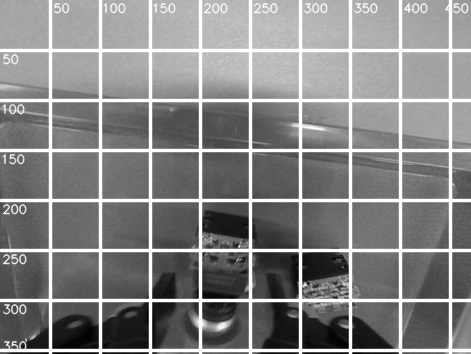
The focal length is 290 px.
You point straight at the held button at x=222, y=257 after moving 0.001 metres right and 0.016 metres up.
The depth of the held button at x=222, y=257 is 0.168 metres.
